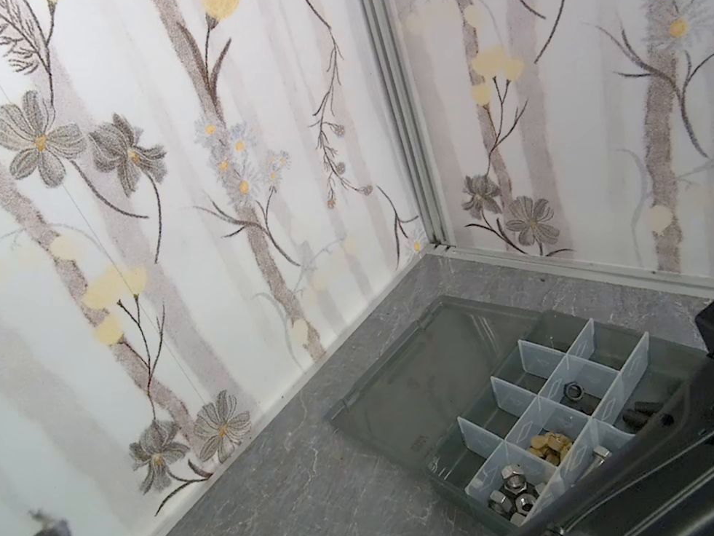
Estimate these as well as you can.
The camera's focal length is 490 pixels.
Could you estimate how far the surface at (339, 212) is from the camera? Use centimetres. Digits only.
88.8
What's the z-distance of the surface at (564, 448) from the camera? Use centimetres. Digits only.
58.0
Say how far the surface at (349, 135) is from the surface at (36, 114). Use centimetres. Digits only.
50.4
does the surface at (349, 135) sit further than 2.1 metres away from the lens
No.
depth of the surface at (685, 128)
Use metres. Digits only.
0.699
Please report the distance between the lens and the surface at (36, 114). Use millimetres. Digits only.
528
